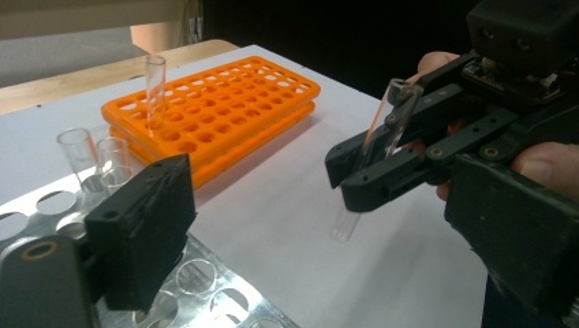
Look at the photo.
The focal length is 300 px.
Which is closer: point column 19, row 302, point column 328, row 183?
point column 19, row 302
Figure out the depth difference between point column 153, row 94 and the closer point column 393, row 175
11.3 centimeters
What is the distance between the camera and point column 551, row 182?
12.7 centimeters
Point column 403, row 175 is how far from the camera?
14.3 centimeters
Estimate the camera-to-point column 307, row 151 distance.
37.4 centimeters
